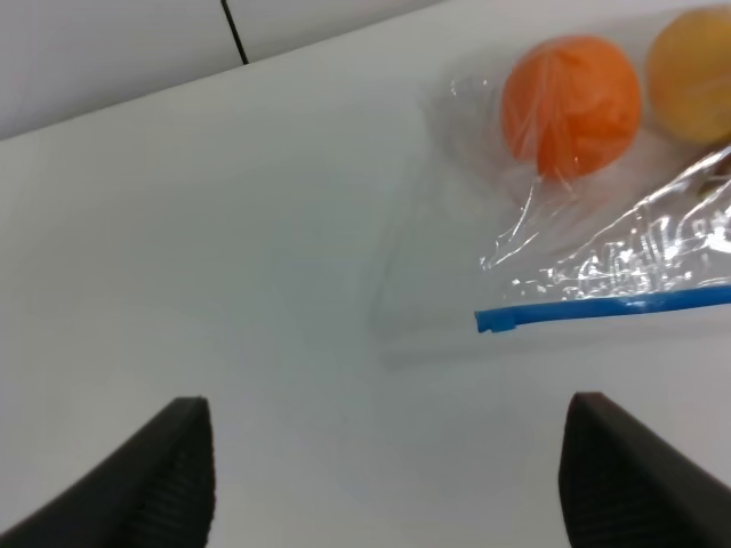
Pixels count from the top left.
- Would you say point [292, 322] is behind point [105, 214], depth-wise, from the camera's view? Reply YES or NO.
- NO.
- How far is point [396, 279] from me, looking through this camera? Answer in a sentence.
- Point [396, 279] sits 392 millimeters from the camera.
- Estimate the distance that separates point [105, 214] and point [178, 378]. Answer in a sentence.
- Taking depth into account, point [105, 214] and point [178, 378] are 141 millimeters apart.
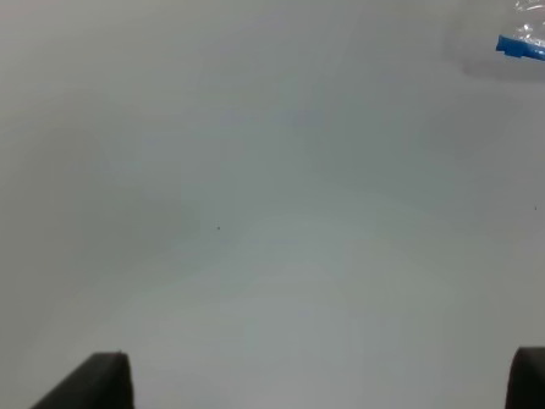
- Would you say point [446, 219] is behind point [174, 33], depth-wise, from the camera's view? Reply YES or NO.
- NO.
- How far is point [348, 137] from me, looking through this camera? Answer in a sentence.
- Point [348, 137] sits 440 millimeters from the camera.
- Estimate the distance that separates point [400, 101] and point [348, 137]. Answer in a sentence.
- Taking depth into account, point [400, 101] and point [348, 137] are 44 millimeters apart.
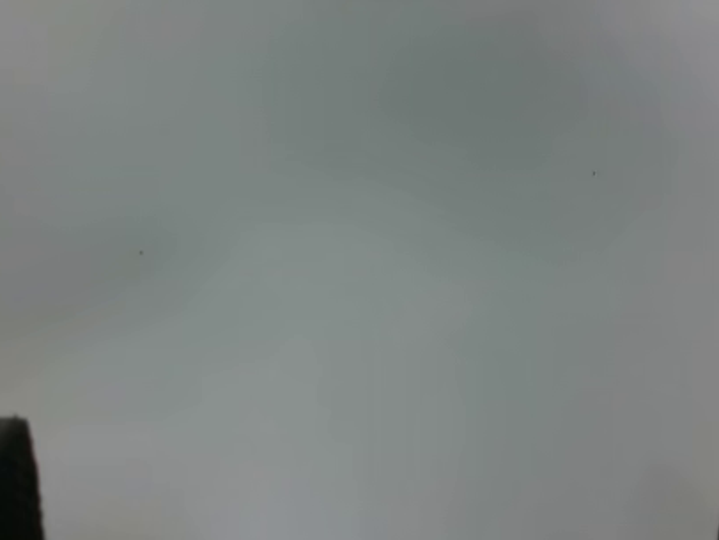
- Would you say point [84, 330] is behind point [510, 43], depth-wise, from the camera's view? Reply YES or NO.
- NO.
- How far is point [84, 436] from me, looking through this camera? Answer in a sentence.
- Point [84, 436] sits 365 millimeters from the camera.
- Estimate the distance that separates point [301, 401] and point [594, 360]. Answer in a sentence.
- Taking depth into account, point [301, 401] and point [594, 360] are 102 millimeters apart.
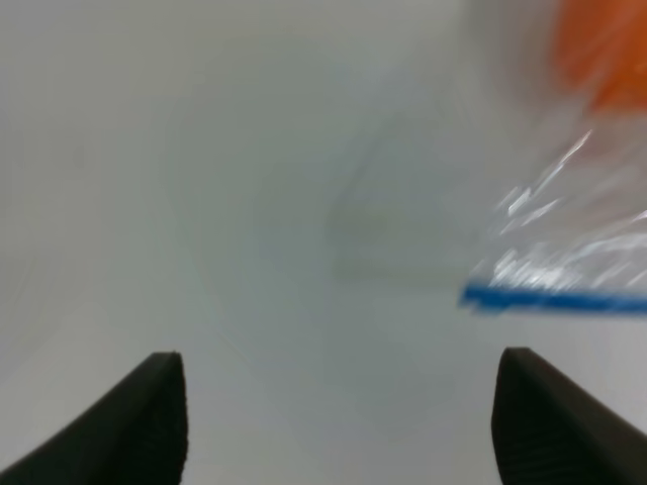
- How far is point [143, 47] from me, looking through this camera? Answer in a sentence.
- Point [143, 47] sits 305 millimeters from the camera.
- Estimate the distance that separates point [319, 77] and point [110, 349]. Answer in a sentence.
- Taking depth into account, point [319, 77] and point [110, 349] are 161 millimeters apart.
